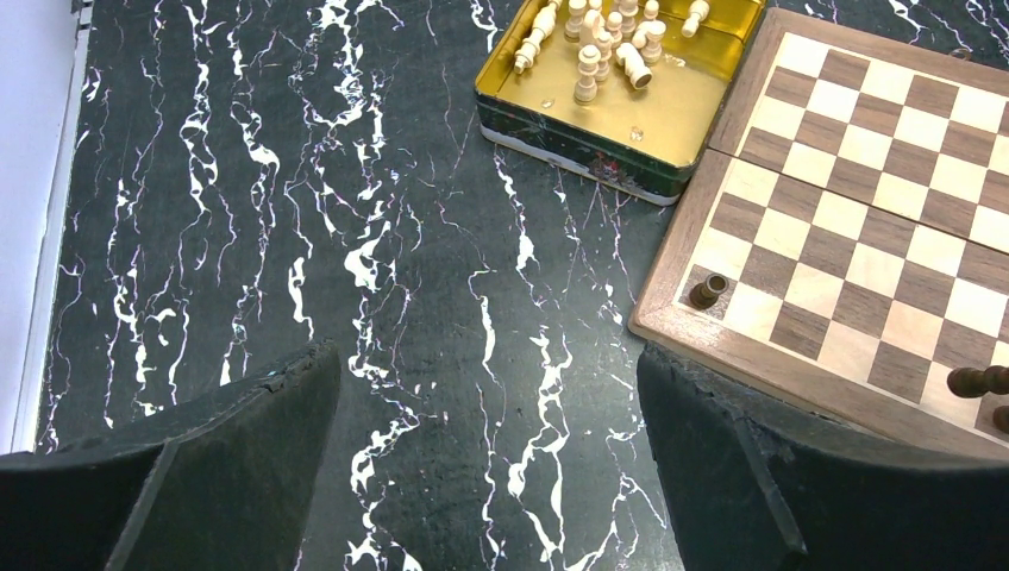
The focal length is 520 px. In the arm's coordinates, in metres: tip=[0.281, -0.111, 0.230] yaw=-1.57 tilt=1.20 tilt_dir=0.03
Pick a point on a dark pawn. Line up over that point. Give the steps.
Dark pawn: at (706, 292)
Going straight down, the gripper lands at: (516, 415)
Gap right in the picture ≈ 0.120 m
Gap up in the picture ≈ 0.069 m
Picture right, in the arm's axes = (cos(yaw), sin(yaw)) = (cos(-1.57), sin(-1.57)) = (0.001, -1.000)
Picture up, in the arm's axes = (-sin(yaw), cos(yaw)) = (1.000, 0.001)
Move = gap right × picture right + gap up × picture up = 0.120 × (0.001, -1.000) + 0.069 × (1.000, 0.001) = (0.069, -0.120) m
New position = tip + move = (0.281, -0.111) + (0.069, -0.120) = (0.350, -0.231) m
Length of the move = √(0.069² + (-0.120)²) = 0.138 m
Lined up before the move (within 0.02 m)? 0.138 ≥ 0.02, so no
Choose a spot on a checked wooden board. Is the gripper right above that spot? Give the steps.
Checked wooden board: at (843, 211)
Going straight down, the gripper lands at: (516, 415)
Gap right in the picture ≈ 0.226 m
Gap up in the picture ≈ 0.132 m
Picture right, in the arm's axes = (cos(yaw), sin(yaw)) = (cos(-1.57), sin(-1.57)) = (0.001, -1.000)
Picture up, in the arm's axes = (-sin(yaw), cos(yaw)) = (1.000, 0.001)
Move = gap right × picture right + gap up × picture up = 0.226 × (0.001, -1.000) + 0.132 × (1.000, 0.001) = (0.132, -0.226) m
New position = tip + move = (0.281, -0.111) + (0.132, -0.226) = (0.413, -0.337) m
Length of the move = √(0.132² + (-0.226)²) = 0.262 m
Lined up (within 0.02 m)? 0.262 ≥ 0.02, so no
